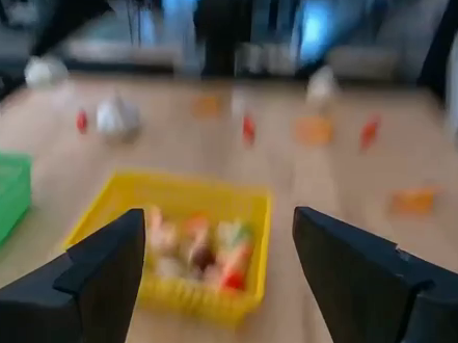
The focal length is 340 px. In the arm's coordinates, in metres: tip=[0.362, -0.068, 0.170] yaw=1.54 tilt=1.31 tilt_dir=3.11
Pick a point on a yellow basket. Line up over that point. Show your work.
Yellow basket: pixel (174, 242)
Spot straight below the gripper: below the picture
Gap right in the picture ≈ -0.021 m
Gap up in the picture ≈ 0.128 m
Picture right, in the arm's axes = (cos(yaw), sin(yaw)) = (cos(1.54), sin(1.54)) = (0.031, 1.000)
Picture up, in the arm's axes = (-sin(yaw), cos(yaw)) = (-1.000, 0.031)
Move = gap right × picture right + gap up × picture up = -0.021 × (0.031, 1.000) + 0.128 × (-1.000, 0.031) = (-0.129, -0.017) m
Target = tip + move = (0.362, -0.068) + (-0.129, -0.017) = (0.233, -0.085) m
Distance to move = √((-0.129)² + (-0.017)²) = 0.130 m
Lined up before moving (within 0.02 m)? 0.130 ≥ 0.02, so no
